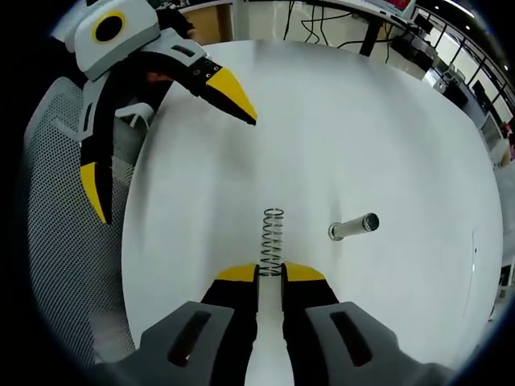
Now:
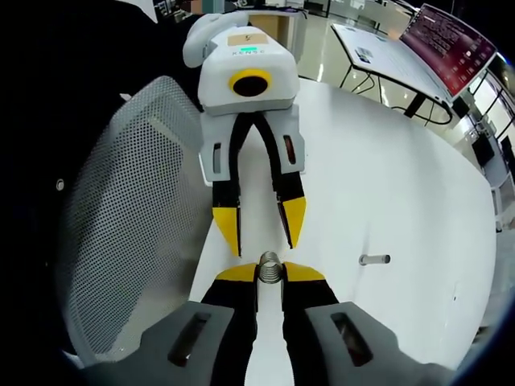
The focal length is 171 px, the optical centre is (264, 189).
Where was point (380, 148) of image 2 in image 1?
[326, 80]
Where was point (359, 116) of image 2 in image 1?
[293, 56]
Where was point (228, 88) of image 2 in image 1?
moved
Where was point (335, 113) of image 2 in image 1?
[262, 59]
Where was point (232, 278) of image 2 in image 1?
on the gripper
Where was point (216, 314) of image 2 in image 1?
on the gripper
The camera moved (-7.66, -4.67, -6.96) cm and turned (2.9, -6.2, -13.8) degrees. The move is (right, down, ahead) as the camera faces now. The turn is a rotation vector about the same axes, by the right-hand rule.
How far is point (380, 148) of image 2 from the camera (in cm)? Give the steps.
Match in image 1: (326, 80)
Lens distortion: too large to triangulate
Depth ≈ 27.8 cm
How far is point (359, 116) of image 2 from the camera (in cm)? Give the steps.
Match in image 1: (293, 56)
Lens distortion: too large to triangulate
Depth ≈ 31.4 cm
